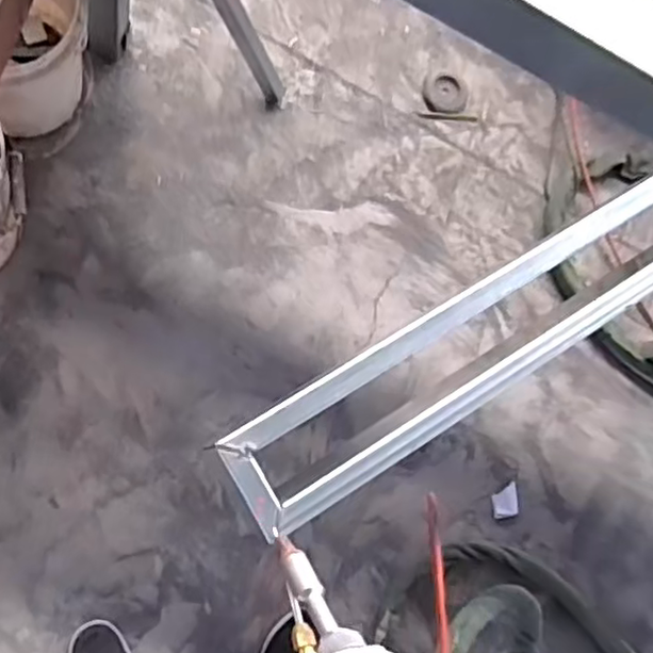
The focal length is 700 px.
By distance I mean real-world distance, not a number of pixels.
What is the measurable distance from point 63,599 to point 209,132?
90.5 cm

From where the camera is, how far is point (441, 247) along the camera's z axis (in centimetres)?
148.5

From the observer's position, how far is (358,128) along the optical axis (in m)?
1.460

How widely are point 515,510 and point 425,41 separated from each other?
0.969m

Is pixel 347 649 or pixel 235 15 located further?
pixel 235 15

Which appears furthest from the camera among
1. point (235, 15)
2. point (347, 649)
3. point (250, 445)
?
point (235, 15)

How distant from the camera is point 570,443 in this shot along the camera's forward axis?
1.498 meters

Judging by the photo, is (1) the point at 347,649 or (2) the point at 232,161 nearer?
(1) the point at 347,649

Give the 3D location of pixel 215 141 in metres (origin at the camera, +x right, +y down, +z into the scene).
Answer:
(-0.219, -0.346, 1.365)

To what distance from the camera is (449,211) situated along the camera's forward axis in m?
1.498

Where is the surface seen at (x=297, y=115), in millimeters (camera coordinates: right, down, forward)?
(-66, -406, 1428)

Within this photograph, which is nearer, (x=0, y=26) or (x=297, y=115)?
(x=0, y=26)

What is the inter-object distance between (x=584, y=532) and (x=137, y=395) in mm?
964

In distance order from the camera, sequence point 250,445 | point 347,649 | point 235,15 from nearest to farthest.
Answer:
point 347,649 < point 250,445 < point 235,15

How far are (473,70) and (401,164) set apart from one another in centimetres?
25.8

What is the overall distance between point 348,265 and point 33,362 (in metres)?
0.632

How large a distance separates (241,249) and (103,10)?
18.28 inches

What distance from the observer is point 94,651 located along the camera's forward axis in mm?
1129

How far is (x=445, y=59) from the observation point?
1523 mm

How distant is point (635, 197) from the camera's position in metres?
0.605

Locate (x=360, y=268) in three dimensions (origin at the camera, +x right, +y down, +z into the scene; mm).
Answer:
(60, -108, 1433)

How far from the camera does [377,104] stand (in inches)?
58.37

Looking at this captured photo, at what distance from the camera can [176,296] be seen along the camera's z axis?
1.323 m
